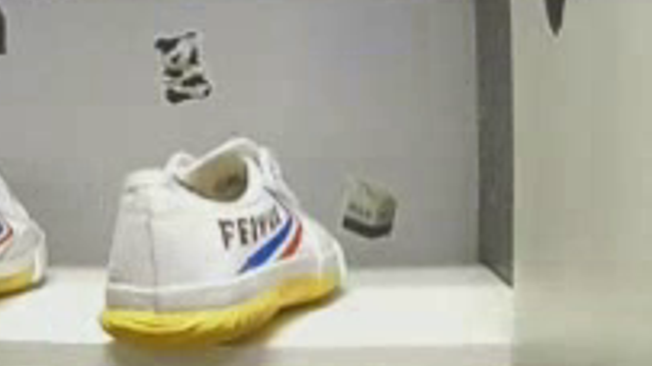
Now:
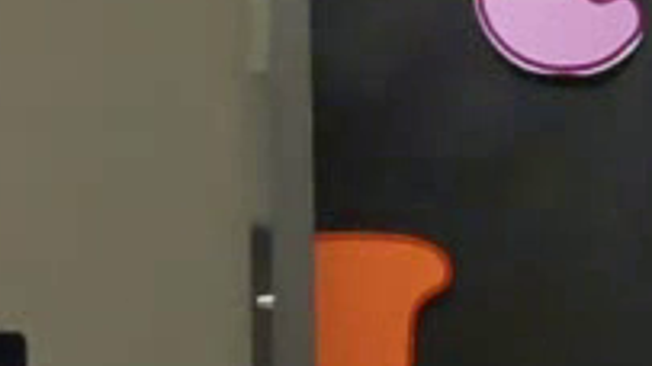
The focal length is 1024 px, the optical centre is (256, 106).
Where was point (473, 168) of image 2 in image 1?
out of view
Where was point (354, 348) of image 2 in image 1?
out of view
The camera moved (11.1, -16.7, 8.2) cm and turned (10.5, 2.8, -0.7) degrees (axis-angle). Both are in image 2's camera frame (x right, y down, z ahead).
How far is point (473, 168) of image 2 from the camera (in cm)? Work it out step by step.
In image 1: out of view, so can't triangulate
Estimated depth ≈ 81.6 cm
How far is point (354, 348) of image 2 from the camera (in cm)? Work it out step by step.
In image 1: out of view, so can't triangulate
Estimated depth ≈ 79.0 cm
